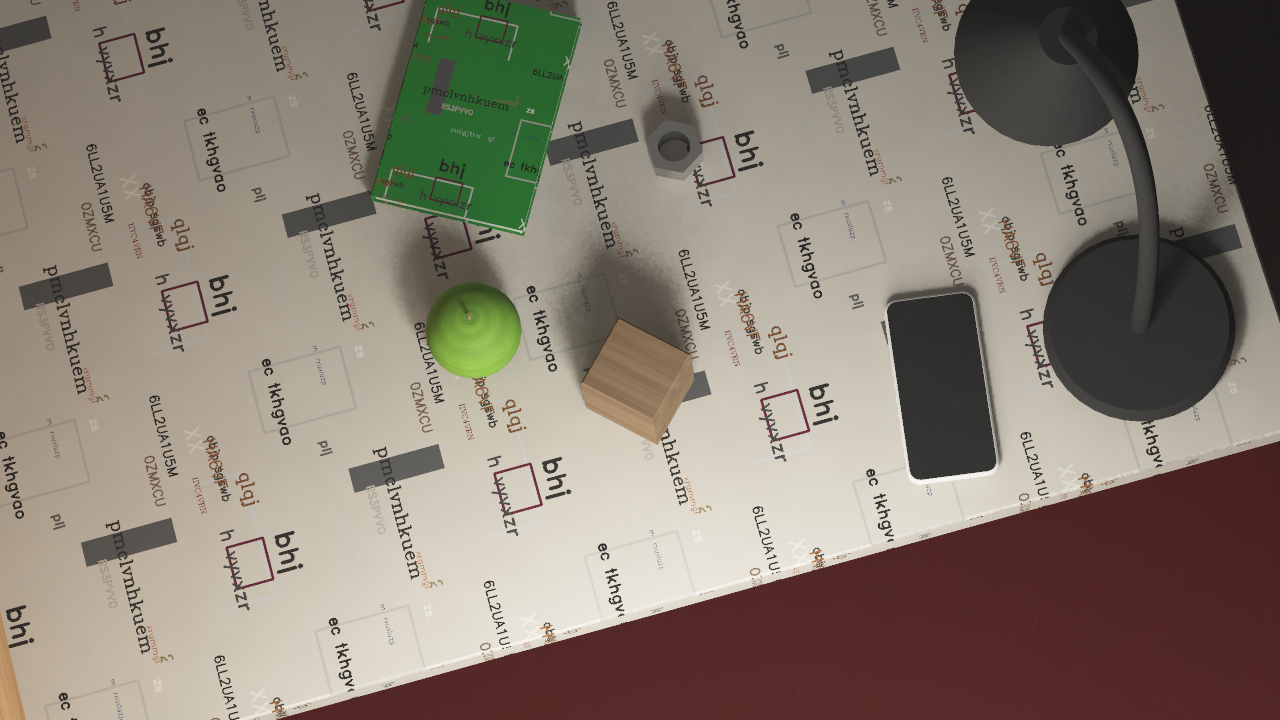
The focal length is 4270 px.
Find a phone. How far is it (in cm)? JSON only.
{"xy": [941, 387], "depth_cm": 317.8}
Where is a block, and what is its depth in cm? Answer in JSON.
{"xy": [637, 380], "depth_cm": 312.2}
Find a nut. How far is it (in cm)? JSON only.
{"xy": [673, 133], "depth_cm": 323.3}
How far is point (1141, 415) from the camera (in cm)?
315.8
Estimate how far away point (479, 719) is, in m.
3.877
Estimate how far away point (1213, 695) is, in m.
3.851
